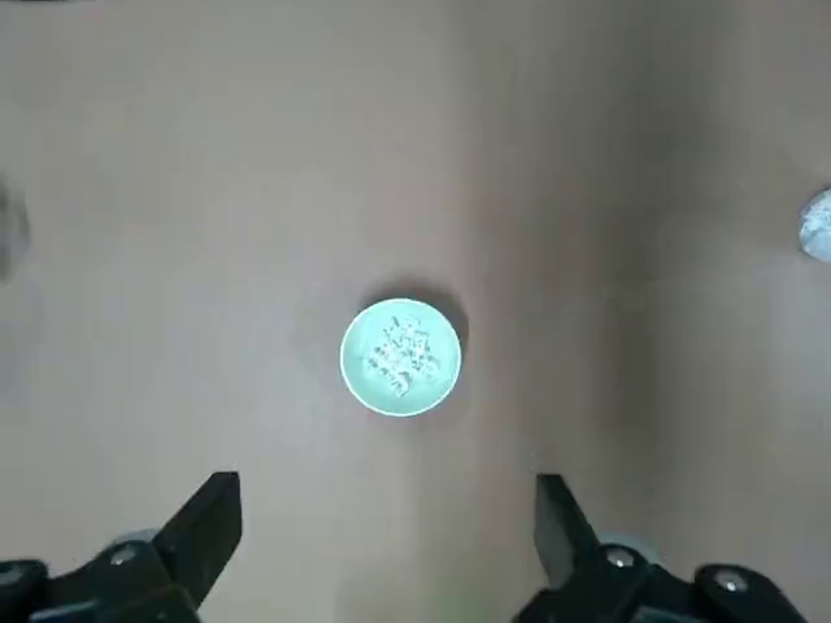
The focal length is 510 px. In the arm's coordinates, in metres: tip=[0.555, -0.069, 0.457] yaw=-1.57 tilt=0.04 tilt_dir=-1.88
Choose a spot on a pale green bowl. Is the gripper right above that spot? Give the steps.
Pale green bowl: pixel (370, 386)
Going straight down, the gripper lands at: (402, 310)
Error right in the picture: about -0.038 m
Error up in the picture: about -0.088 m
Picture right, in the arm's axes = (cos(yaw), sin(yaw)) = (cos(-1.57), sin(-1.57)) = (0.001, -1.000)
Picture up, in the arm's axes = (-sin(yaw), cos(yaw)) = (1.000, 0.001)
Move = error right * picture right + error up * picture up = -0.038 * (0.001, -1.000) + (-0.088) * (1.000, 0.001) = (-0.088, 0.038) m
Goal = tip + move = (0.555, -0.069) + (-0.088, 0.038) = (0.467, -0.031) m
Length of the move = sqrt((-0.088)^2 + 0.038^2) = 0.096 m
Lined up (within 0.02 m)? 0.096 >= 0.02, so no
